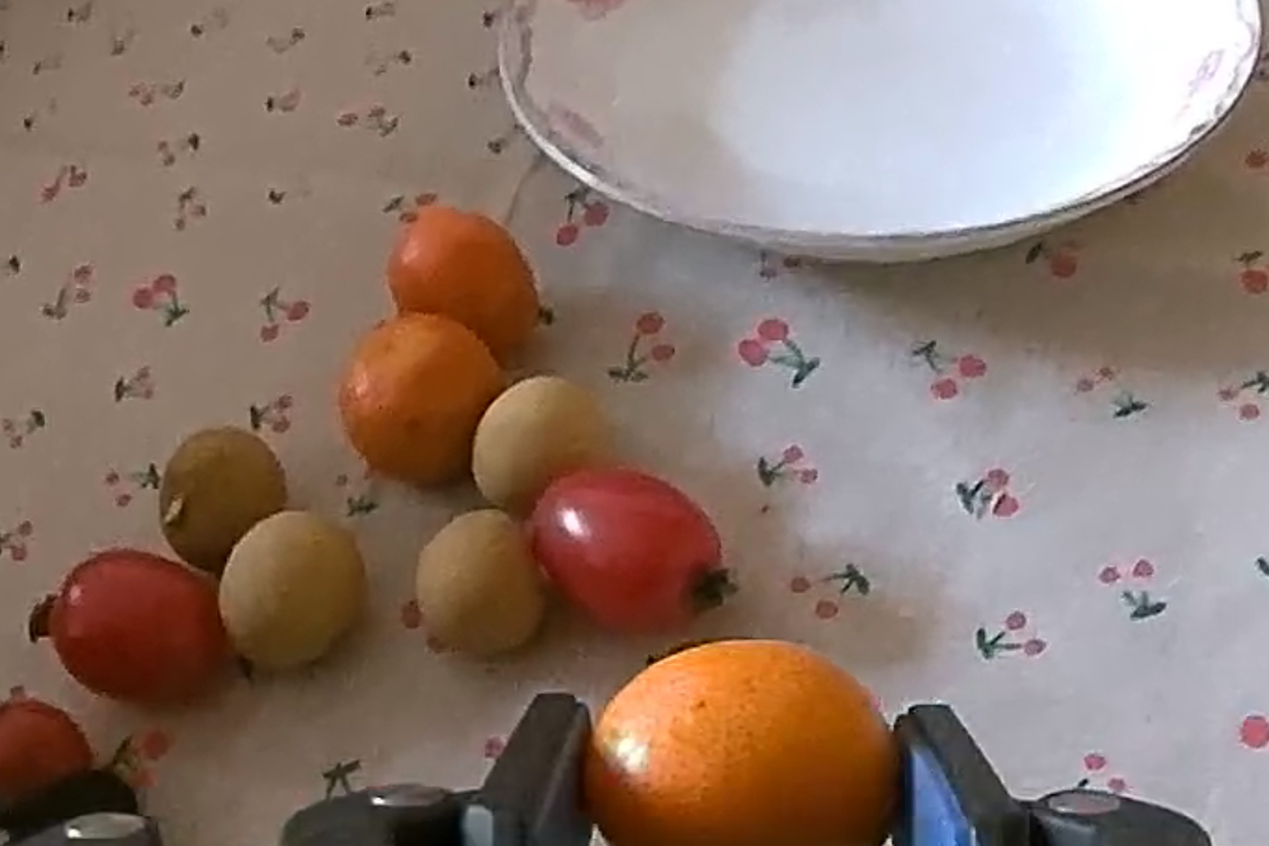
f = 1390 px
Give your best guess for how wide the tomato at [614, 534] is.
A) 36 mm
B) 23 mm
A
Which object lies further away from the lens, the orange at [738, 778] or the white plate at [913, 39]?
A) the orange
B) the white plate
B
